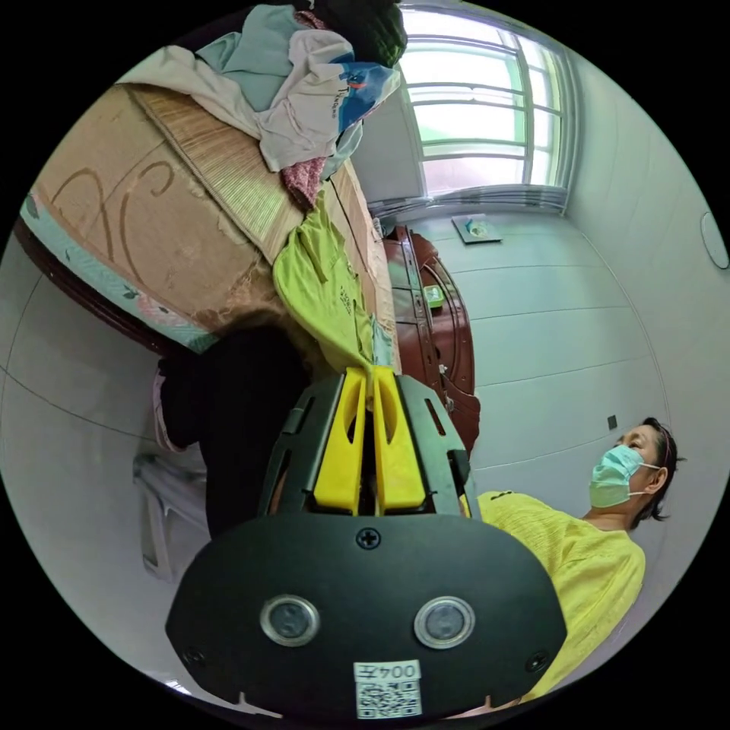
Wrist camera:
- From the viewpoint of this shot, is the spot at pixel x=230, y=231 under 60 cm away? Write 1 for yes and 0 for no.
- 1
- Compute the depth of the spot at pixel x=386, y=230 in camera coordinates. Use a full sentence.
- The estimated depth of the spot at pixel x=386, y=230 from the camera is 265.0 cm.
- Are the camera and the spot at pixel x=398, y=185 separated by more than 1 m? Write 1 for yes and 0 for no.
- 1
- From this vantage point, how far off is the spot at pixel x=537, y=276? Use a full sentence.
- The spot at pixel x=537, y=276 has a depth from the camera of 192.7 cm.
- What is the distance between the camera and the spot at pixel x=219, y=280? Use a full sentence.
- Seen from the camera, the spot at pixel x=219, y=280 lies at a depth of 31.4 cm.
